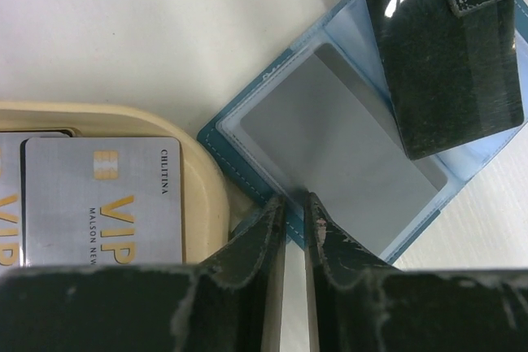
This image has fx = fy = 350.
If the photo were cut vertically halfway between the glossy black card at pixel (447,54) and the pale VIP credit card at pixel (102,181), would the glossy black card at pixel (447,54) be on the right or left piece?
right
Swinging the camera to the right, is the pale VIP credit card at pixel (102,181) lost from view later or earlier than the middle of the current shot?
earlier
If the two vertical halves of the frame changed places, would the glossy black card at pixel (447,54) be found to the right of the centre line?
no
